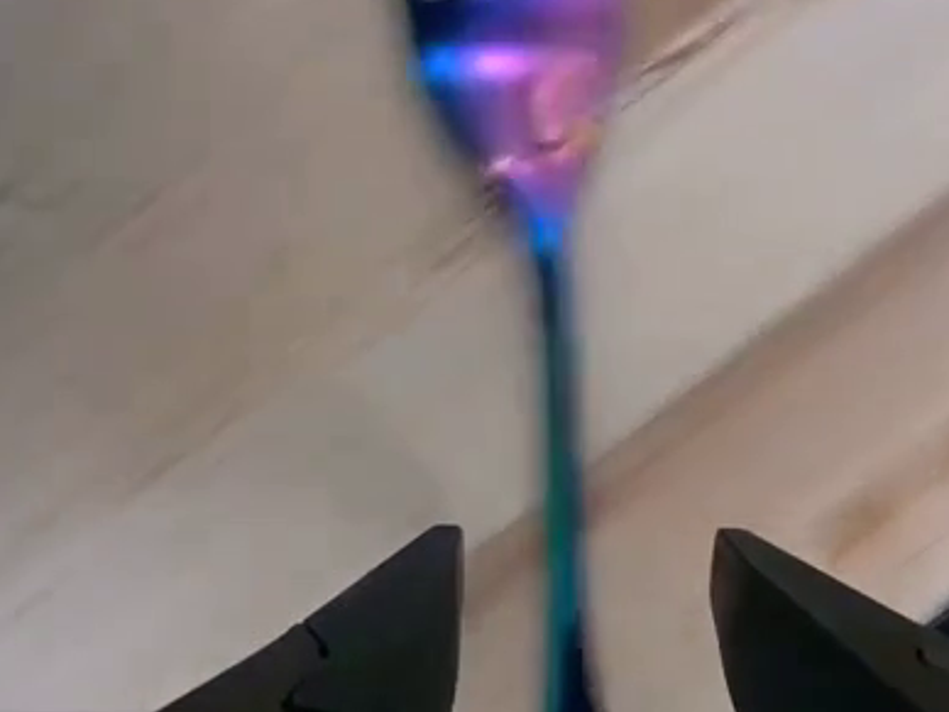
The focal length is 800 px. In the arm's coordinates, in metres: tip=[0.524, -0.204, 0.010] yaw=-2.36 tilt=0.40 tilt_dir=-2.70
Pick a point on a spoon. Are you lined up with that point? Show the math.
Spoon: at (514, 40)
Where the gripper would land: (554, 506)
Error right in the image ≈ -0.007 m
Error up in the image ≈ 0.066 m
Image right, in the arm's axes = (cos(yaw), sin(yaw)) = (cos(-2.36), sin(-2.36)) = (-0.710, -0.704)
Image up, in the arm's axes = (-sin(yaw), cos(yaw)) = (0.704, -0.710)
Move = error right × image right + error up × image up = -0.007 × (-0.710, -0.704) + 0.066 × (0.704, -0.710) = (0.051, -0.042) m
New position = tip + move = (0.524, -0.204) + (0.051, -0.042) = (0.575, -0.246) m
Length of the move = √(0.051² + (-0.042)²) = 0.066 m
Lined up (within 0.02 m)? 0.066 ≥ 0.02, so no
